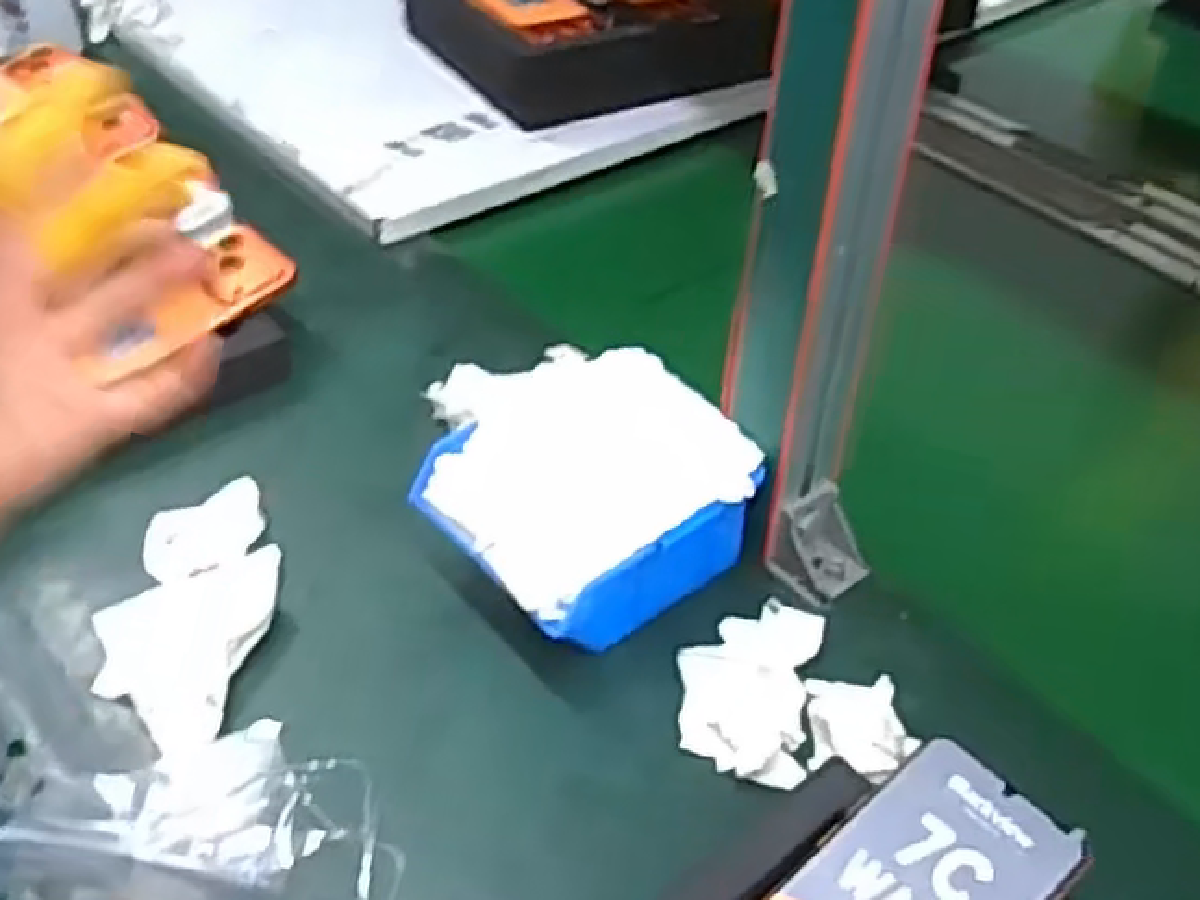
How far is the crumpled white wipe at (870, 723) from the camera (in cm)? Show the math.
Edges: (811, 741), (921, 741)
Real size ≈ 4.9 cm
Size in pixels = 921 - 811 = 110 px
Focal length ≈ 1230 px
Distance from the camera = focal length · real size / size in pixels = 1230 · 4.9 / 110 = 54.8 cm
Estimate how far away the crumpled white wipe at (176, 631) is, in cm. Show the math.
Edges: (253, 479), (138, 717)
Real size ≈ 13.2 cm
Size in pixels = √((253 - 138)² + (717 - 479)²) = 264 px
Distance from the camera = focal length · real size / size in pixels = 1230 · 13.2 / 264 = 61.5 cm
